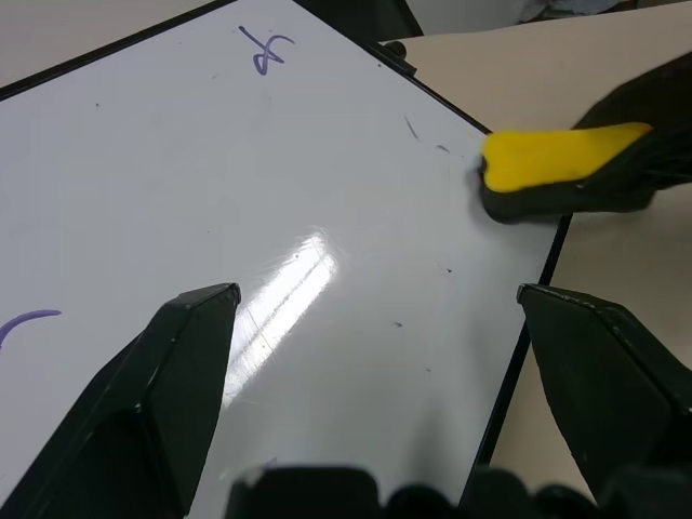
(1) Give the depth of the spot at pixel [31, 247] relative to the camera.
A: 44.7 centimeters
B: 6.5 centimeters
C: 12.4 centimeters
D: 23.5 centimeters
Solution: C
(2) Give the depth of the spot at pixel [314, 399] relative to the camera.
A: 12.6 centimeters
B: 23.9 centimeters
Solution: A
(3) Give the depth of the spot at pixel [140, 455] relative to the camera.
A: 3.7 centimeters
B: 6.3 centimeters
Solution: B
(4) Give the depth of the spot at pixel [413, 109] relative to the camera.
A: 31.8 centimeters
B: 21.0 centimeters
Solution: B
